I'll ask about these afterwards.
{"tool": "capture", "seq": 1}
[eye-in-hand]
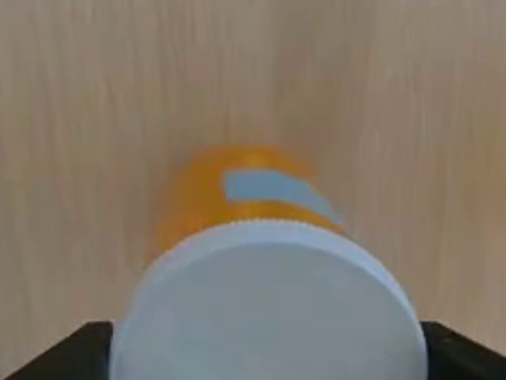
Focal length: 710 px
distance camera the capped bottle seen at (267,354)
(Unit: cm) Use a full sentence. The z-distance from the camera to the capped bottle seen at (267,354) is 9.4 centimetres.
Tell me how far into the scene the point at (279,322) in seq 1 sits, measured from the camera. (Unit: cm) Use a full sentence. The point at (279,322) in seq 1 has a depth from the camera of 9.4 centimetres.
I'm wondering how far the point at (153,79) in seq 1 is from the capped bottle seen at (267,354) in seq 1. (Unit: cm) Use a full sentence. The actual distance between the capped bottle seen at (267,354) in seq 1 and the point at (153,79) in seq 1 is close to 8.5 centimetres.
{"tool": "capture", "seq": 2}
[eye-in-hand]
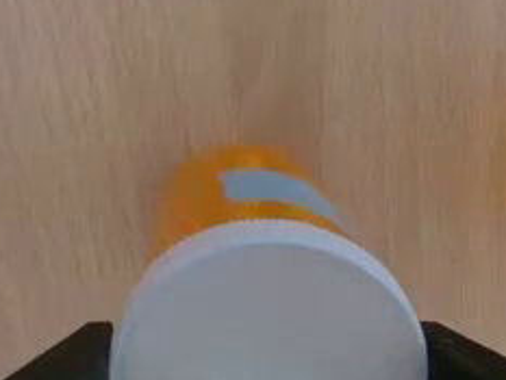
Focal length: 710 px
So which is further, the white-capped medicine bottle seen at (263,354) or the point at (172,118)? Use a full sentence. Of the white-capped medicine bottle seen at (263,354) and the point at (172,118), the camera is farther from the point at (172,118).
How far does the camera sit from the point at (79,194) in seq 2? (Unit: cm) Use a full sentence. The range from the camera to the point at (79,194) in seq 2 is 16.3 centimetres.
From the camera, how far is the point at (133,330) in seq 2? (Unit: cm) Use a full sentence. In camera coordinates, the point at (133,330) in seq 2 has a depth of 9.1 centimetres.
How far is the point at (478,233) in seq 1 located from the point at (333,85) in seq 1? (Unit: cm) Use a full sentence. Going straight from the point at (478,233) in seq 1 to the point at (333,85) in seq 1 covers 5.6 centimetres.
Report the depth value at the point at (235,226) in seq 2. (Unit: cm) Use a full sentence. The estimated depth of the point at (235,226) in seq 2 from the camera is 9.4 centimetres.
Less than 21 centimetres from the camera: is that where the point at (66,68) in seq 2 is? yes
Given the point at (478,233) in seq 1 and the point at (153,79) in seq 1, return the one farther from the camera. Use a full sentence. Of the point at (478,233) in seq 1 and the point at (153,79) in seq 1, the more distant from the viewpoint is the point at (478,233) in seq 1.
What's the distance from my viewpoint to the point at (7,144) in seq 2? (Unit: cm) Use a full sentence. The point at (7,144) in seq 2 has a depth from the camera of 15.8 centimetres.
